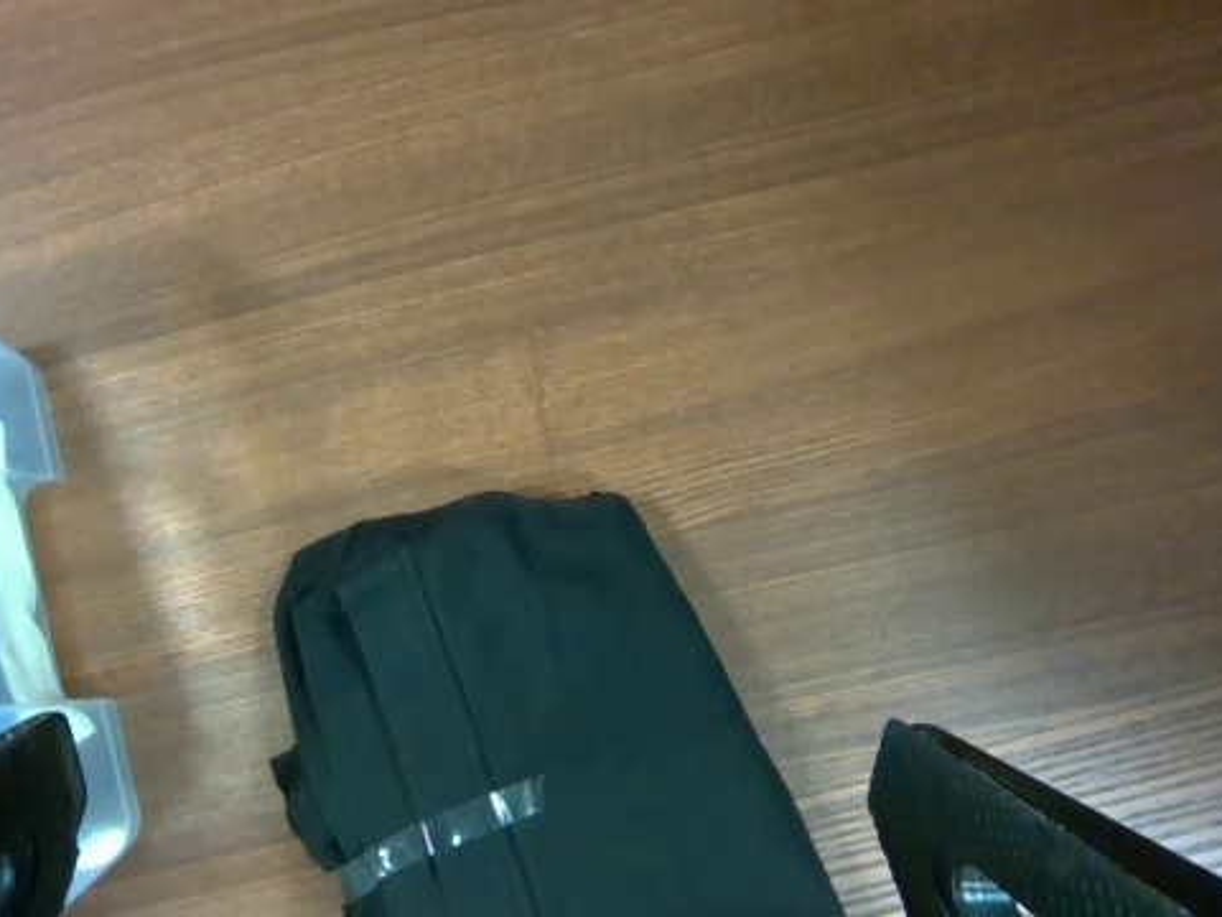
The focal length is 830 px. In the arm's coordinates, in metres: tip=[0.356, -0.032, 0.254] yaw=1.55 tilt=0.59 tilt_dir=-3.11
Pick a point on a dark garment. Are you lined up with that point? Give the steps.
Dark garment: at (500, 661)
Spot straight below the gripper: (519, 640)
Gap right in the picture ≈ -0.008 m
Gap up in the picture ≈ -0.008 m
Picture right, in the arm's axes = (cos(yaw), sin(yaw)) = (cos(1.55), sin(1.55)) = (0.021, 1.000)
Picture up, in the arm's axes = (-sin(yaw), cos(yaw)) = (-1.000, 0.021)
Move = gap right × picture right + gap up × picture up = -0.008 × (0.021, 1.000) + (-0.008) × (-1.000, 0.021) = (0.008, -0.008) m
Target = tip + move = (0.356, -0.032) + (0.008, -0.008) = (0.364, -0.040) m
Length of the move = √(0.008² + (-0.008)²) = 0.011 m
Lined up (within 0.02 m)? 0.011 < 0.02, so yes
